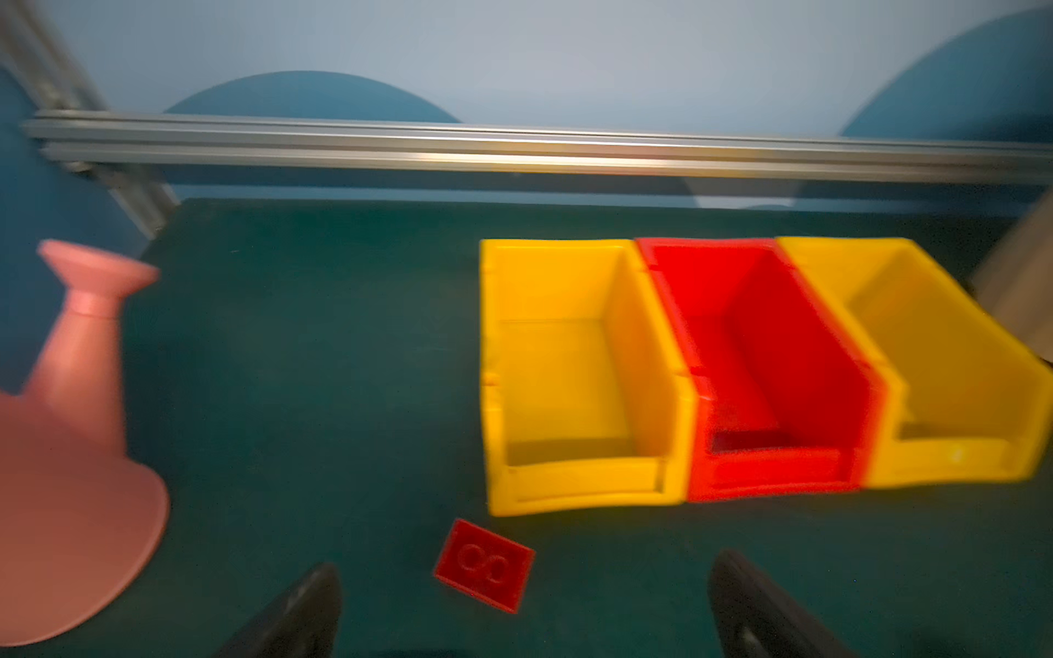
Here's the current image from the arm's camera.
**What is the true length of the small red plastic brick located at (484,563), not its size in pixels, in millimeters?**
about 51 millimeters

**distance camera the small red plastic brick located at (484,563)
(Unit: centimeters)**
about 21.5 centimeters

